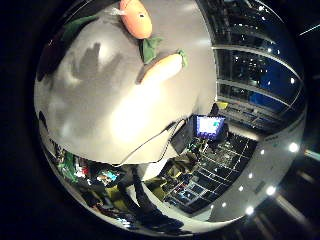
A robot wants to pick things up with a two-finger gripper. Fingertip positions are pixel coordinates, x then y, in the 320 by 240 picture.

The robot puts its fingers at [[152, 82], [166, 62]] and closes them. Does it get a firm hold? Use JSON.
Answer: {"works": false, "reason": "too_narrow"}

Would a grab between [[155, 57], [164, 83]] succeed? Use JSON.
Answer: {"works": true}

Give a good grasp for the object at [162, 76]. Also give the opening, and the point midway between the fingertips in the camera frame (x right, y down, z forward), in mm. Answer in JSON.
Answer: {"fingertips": [[158, 57], [168, 79]], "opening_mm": 79, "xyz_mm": [-20, -95, 222]}

